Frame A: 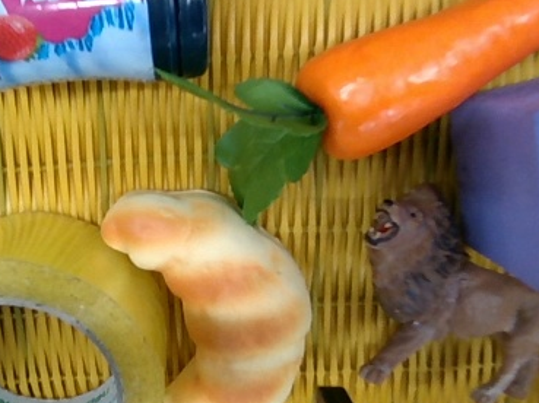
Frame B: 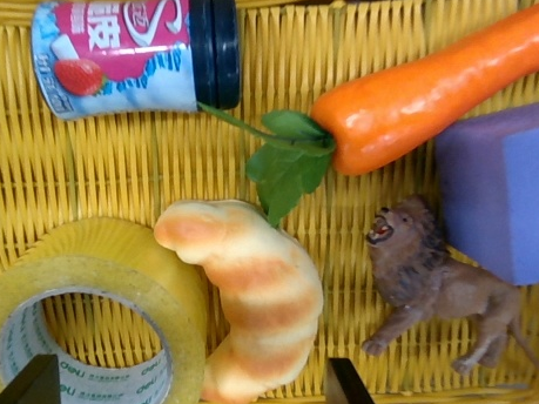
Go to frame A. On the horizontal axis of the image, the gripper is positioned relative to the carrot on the left.
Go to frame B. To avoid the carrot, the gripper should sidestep left.
